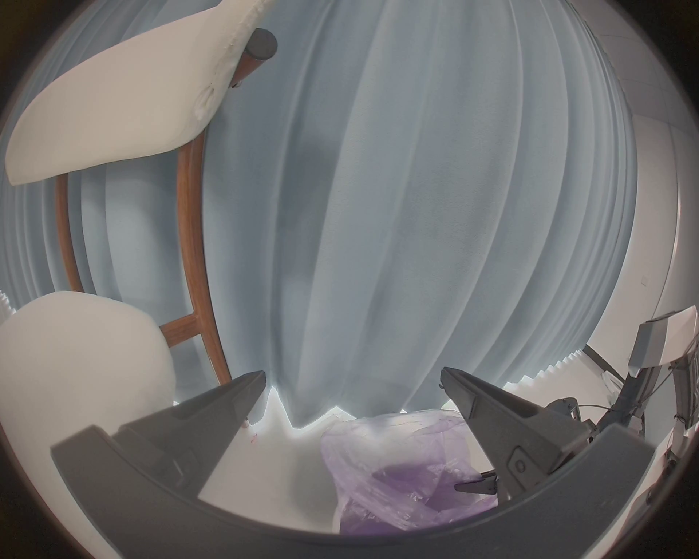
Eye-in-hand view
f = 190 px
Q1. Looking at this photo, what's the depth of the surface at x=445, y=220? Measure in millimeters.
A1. 246mm.

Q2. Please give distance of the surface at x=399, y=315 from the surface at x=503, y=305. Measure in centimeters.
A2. 21.7cm.

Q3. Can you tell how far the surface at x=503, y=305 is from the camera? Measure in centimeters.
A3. 30.9cm.

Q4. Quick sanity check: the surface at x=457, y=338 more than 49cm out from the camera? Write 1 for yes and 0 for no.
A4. 0

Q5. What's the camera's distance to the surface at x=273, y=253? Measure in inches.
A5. 12.9in.

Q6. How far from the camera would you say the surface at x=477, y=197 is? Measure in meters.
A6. 0.211m.

